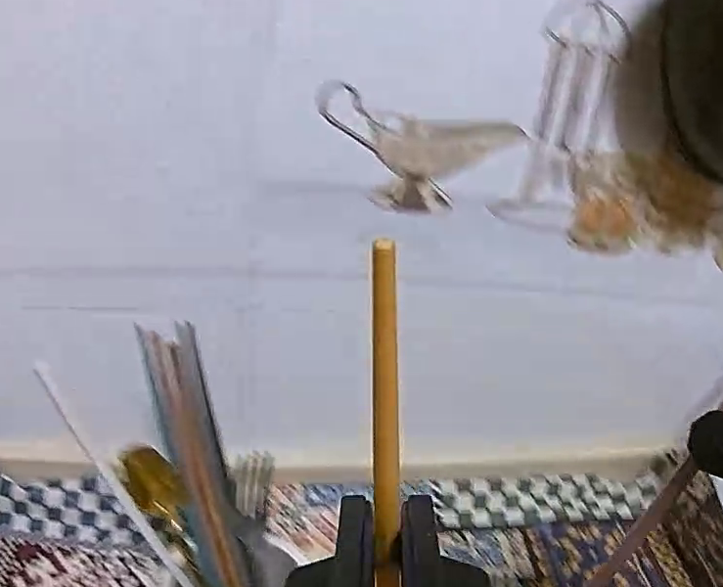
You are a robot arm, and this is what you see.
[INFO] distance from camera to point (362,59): 0.341 meters
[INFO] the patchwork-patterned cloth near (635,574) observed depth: 0.437 meters
